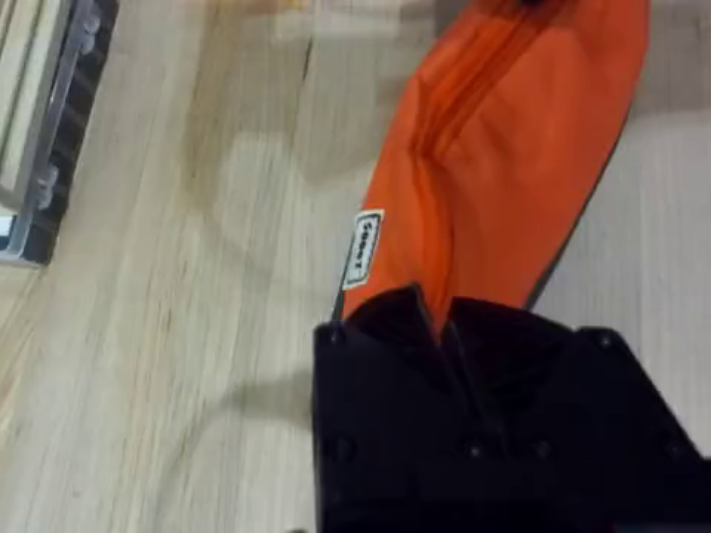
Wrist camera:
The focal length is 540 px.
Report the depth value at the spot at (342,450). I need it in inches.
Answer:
Approximately 4.1 inches.
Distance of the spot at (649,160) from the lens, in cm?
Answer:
Approximately 29.2 centimetres.
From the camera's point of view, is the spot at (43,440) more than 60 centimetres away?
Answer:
No.
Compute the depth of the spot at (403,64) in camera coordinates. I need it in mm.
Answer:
Approximately 321 millimetres.
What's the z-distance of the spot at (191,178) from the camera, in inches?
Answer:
Approximately 12.4 inches.
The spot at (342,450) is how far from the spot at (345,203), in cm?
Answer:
Approximately 21.0 centimetres.
